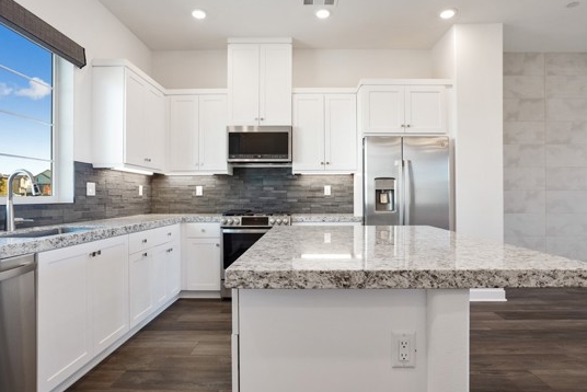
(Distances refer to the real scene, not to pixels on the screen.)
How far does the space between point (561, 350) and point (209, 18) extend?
4095 millimetres

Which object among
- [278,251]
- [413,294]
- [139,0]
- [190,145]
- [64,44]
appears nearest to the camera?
[413,294]

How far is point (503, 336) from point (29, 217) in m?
3.53

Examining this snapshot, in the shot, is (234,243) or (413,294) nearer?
(413,294)

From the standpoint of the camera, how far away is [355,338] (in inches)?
40.9

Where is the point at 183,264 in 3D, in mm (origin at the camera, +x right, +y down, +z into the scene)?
(-1160, 724, 3641)

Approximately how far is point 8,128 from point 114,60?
1042mm

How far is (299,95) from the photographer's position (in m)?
3.85

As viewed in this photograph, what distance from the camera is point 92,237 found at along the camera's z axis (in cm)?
212

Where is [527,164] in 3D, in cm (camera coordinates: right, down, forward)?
(295, -39, 419)

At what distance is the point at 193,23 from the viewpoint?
3535mm

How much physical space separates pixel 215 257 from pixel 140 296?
95 cm

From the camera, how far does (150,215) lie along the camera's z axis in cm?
401

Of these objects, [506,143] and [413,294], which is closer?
[413,294]

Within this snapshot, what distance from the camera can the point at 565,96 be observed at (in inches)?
165

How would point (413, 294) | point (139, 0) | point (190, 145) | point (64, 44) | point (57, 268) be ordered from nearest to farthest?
1. point (413, 294)
2. point (57, 268)
3. point (64, 44)
4. point (139, 0)
5. point (190, 145)

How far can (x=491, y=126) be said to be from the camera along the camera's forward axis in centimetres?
345

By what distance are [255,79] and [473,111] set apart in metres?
2.35

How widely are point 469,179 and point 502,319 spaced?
4.48ft

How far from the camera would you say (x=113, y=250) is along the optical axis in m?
2.36

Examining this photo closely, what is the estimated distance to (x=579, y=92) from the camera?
4.18m

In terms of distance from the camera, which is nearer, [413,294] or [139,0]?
[413,294]

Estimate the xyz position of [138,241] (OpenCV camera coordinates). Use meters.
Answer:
(-1.22, 0.36, 2.73)
